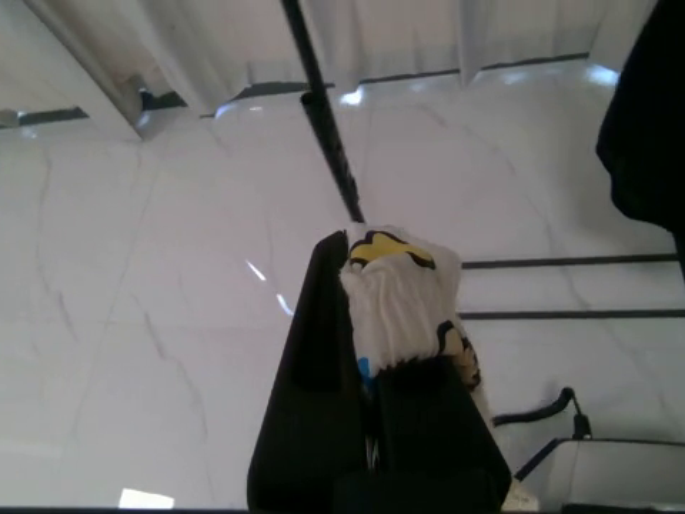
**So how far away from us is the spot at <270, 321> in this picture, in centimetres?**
About 135 cm

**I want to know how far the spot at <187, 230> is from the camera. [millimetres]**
About 1568 mm

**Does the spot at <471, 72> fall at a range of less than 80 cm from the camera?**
No

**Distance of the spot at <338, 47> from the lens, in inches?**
About 60 in

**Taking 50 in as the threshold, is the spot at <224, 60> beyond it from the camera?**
Yes

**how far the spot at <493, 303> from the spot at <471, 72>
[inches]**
About 31 in

